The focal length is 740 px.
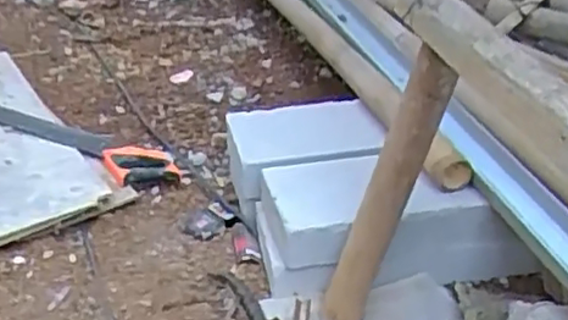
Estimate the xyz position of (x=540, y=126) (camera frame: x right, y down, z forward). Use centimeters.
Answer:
(23.1, -3.0, 66.1)

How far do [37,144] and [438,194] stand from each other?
2.662 feet

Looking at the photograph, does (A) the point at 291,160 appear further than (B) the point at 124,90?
No

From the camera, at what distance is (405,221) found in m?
1.138

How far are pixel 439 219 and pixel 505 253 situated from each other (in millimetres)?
124

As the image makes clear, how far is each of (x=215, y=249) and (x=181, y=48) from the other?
82.5cm

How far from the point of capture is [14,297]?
3.855 feet

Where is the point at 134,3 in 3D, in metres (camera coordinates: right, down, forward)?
(-0.440, -0.461, 2.251)

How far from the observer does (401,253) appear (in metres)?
1.162

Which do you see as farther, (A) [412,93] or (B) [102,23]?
(B) [102,23]

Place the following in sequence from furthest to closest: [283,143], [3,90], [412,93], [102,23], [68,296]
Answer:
[102,23] > [3,90] > [283,143] > [68,296] > [412,93]

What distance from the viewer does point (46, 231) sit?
1266 millimetres

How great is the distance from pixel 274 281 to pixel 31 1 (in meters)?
1.333

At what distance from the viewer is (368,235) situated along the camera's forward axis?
106.3 cm

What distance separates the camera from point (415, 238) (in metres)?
1.155

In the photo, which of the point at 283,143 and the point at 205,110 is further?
the point at 205,110

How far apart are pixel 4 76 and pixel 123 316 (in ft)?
2.782

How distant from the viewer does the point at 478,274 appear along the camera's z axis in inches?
46.48

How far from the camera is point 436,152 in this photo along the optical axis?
45.90 inches

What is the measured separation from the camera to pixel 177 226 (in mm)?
1325

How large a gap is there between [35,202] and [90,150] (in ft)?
0.638

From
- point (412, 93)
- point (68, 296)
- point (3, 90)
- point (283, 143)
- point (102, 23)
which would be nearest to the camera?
point (412, 93)

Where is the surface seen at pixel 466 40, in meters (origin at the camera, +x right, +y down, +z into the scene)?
(0.204, -0.133, 0.832)
